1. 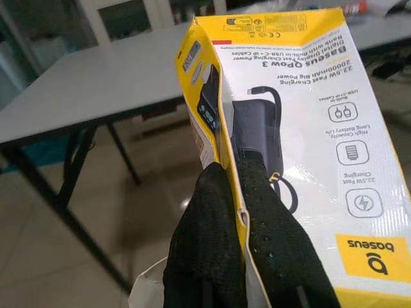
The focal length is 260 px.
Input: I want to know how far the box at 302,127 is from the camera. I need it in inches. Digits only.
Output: 4.8
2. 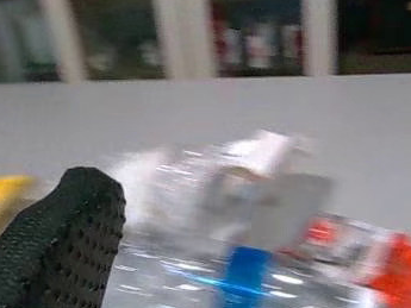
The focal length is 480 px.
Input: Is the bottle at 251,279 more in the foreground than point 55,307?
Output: Nope.
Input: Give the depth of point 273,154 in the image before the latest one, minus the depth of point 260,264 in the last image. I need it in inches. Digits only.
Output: -6.1
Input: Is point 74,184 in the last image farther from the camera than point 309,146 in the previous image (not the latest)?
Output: Nope.
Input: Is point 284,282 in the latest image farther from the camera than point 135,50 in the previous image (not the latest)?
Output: Nope.
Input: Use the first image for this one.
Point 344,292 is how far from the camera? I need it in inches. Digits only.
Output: 3.2
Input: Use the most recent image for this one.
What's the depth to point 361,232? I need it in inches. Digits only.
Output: 12.7
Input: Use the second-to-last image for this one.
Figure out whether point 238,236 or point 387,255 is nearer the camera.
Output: point 238,236
